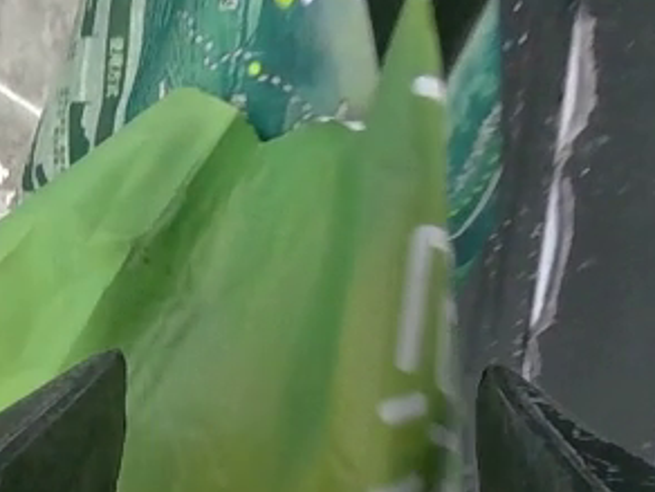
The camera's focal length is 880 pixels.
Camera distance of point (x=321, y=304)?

Roughly 0.149 metres.

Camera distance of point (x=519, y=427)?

Roughly 0.115 metres.

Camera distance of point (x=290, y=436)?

Roughly 0.142 metres.

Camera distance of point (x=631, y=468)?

Roughly 0.097 metres.

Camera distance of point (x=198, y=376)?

Roughly 0.159 metres.

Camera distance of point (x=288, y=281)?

Roughly 0.157 metres.

